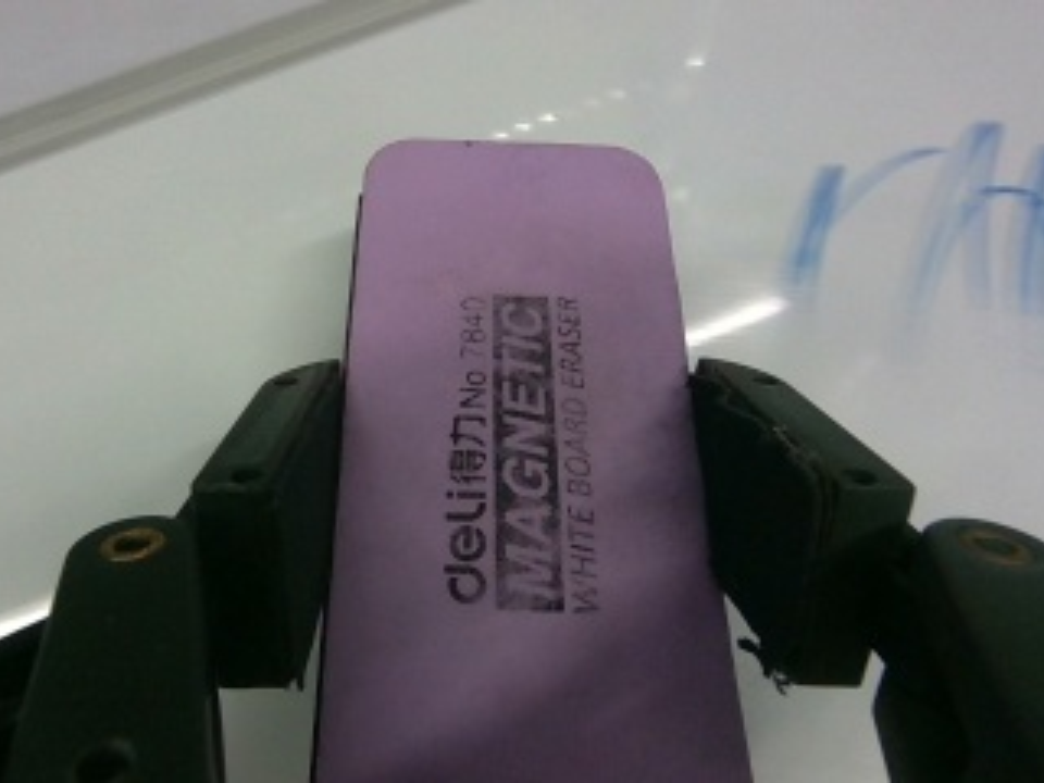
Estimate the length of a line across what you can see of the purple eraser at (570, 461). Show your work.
Physical size ~ 4.4 cm
Endpoints: (344, 461), (696, 461)
Size in pixels = 696 - 344 = 352 px
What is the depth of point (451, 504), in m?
0.084
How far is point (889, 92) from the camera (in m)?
0.163
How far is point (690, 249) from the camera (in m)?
0.147
